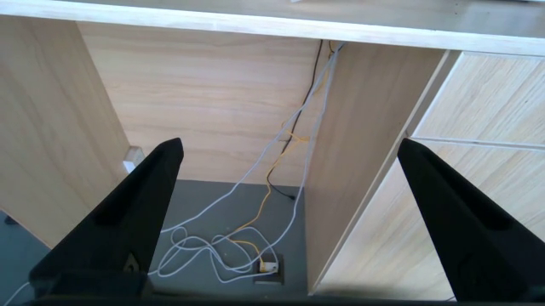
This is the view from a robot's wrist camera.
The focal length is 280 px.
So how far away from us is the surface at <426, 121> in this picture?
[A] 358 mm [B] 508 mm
[A]
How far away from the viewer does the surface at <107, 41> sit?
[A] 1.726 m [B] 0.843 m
[B]
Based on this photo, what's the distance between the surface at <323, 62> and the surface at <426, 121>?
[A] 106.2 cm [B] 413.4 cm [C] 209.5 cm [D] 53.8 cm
[D]
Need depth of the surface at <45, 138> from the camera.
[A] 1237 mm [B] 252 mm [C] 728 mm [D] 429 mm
[C]
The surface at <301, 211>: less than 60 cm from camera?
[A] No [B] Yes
[A]
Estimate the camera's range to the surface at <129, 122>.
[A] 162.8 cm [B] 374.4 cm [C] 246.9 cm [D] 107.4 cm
[D]
